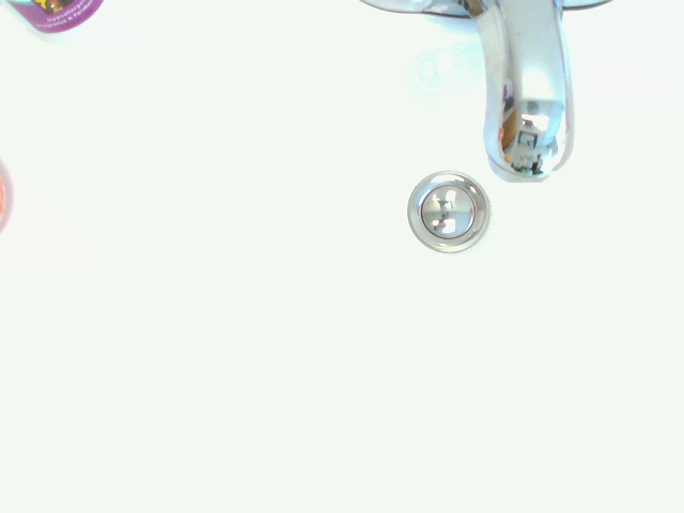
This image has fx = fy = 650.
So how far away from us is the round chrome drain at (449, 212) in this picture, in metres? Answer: 0.446 m
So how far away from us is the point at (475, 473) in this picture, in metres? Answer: 0.436 m
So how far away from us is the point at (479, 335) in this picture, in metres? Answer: 0.444 m
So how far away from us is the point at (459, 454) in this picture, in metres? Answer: 0.437 m
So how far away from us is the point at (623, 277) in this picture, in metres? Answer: 0.442 m
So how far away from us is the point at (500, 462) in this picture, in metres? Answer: 0.436 m
